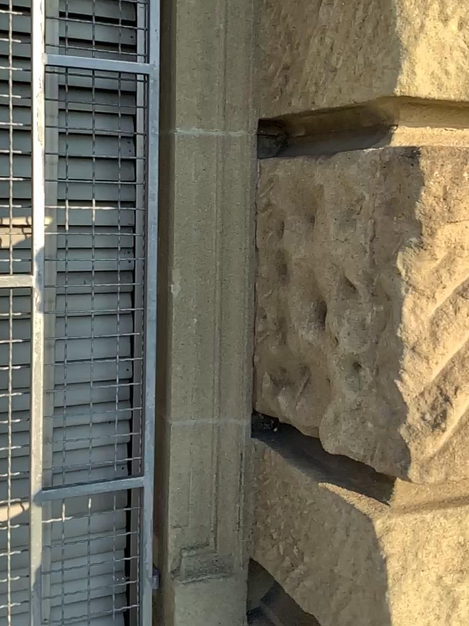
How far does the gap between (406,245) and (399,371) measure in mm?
166

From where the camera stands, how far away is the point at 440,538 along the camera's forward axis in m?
1.12

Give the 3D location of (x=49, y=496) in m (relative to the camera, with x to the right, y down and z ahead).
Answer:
(-0.34, 0.33, 1.52)

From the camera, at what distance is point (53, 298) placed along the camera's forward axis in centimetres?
142

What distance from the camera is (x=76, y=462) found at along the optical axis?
60.6 inches

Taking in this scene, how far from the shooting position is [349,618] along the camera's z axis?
1.15m

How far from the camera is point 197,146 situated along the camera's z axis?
1.39m

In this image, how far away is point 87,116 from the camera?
1420 mm

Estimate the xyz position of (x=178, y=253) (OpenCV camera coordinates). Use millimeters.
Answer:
(-98, -106, 1427)

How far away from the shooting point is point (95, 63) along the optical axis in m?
1.41

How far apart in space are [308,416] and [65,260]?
505 millimetres

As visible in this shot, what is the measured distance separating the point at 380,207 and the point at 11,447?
2.68 ft

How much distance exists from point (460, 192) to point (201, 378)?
24.4 inches

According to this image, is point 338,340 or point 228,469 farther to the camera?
point 228,469

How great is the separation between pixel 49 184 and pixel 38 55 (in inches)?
8.4

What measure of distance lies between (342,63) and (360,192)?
0.64 ft

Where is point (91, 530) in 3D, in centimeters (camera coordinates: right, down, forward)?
(-27, 41, 157)

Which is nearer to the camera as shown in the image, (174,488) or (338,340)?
(338,340)

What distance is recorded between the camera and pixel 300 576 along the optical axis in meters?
1.35

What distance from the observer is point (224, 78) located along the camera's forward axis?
1.37 meters
